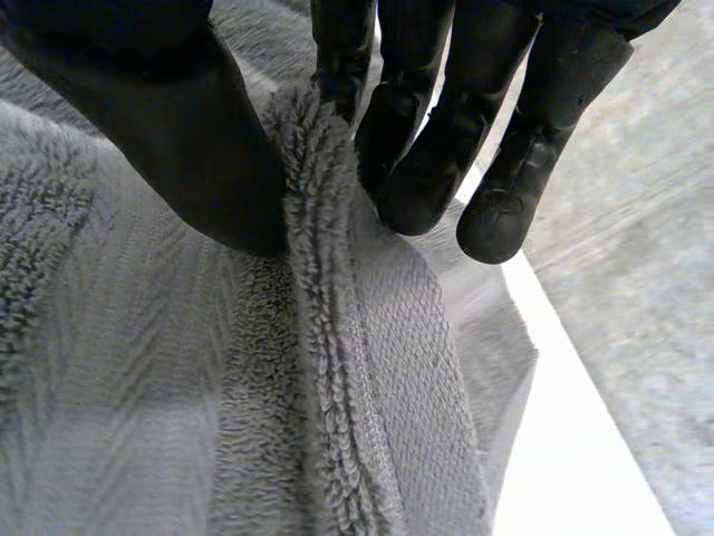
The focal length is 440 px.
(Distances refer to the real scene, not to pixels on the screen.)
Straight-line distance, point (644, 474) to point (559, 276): 0.207 m.
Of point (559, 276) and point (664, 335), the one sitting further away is point (559, 276).
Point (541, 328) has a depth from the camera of 0.421 m.
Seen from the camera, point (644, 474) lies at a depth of 0.414 m.
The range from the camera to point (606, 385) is 0.448 m.
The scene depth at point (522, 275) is 0.467 m.
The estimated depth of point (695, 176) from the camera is 0.424 m.
